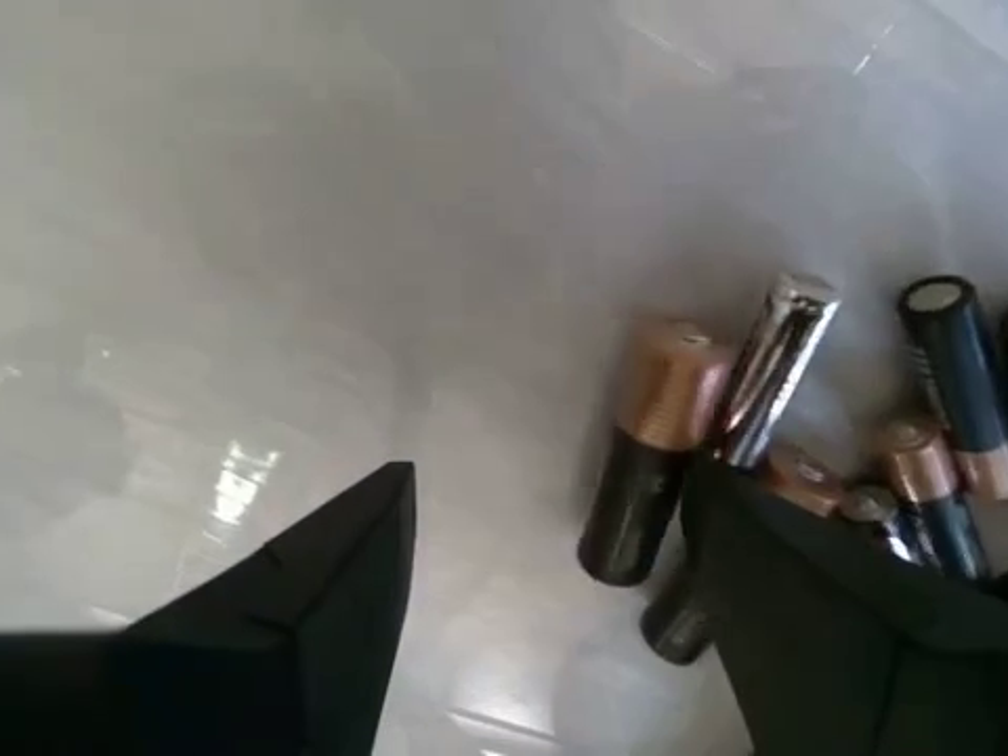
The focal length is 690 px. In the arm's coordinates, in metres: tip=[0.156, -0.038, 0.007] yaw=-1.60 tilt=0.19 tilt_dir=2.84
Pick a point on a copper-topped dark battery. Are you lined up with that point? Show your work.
Copper-topped dark battery: pixel (633, 488)
Spot straight below the gripper: (555, 437)
Offset right in the picture ≈ 0.013 m
Offset up in the picture ≈ -0.002 m
Picture right, in the arm's axes = (cos(yaw), sin(yaw)) = (cos(-1.60), sin(-1.60)) = (-0.029, -1.000)
Picture up, in the arm's axes = (-sin(yaw), cos(yaw)) = (1.000, -0.029)
Move = offset right × picture right + offset up × picture up = 0.013 × (-0.029, -1.000) + (-0.002) × (1.000, -0.029) = (-0.002, -0.013) m
Target = tip + move = (0.156, -0.038) + (-0.002, -0.013) = (0.154, -0.051) m
Length of the move = √((-0.002)² + (-0.013)²) = 0.013 m
Lined up (within 0.02 m)? 0.013 < 0.02, so yes
